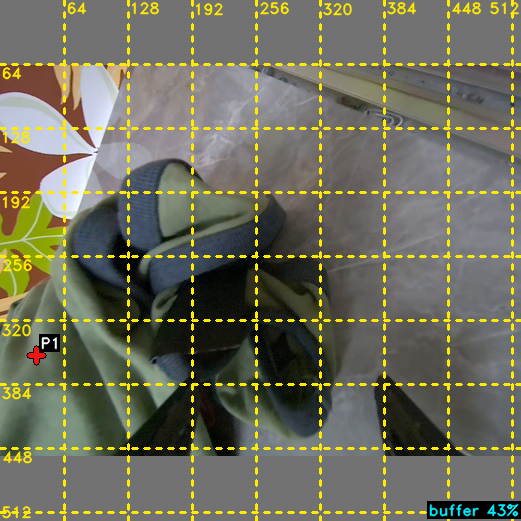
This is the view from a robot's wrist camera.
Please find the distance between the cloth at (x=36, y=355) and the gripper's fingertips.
About 0.119 m
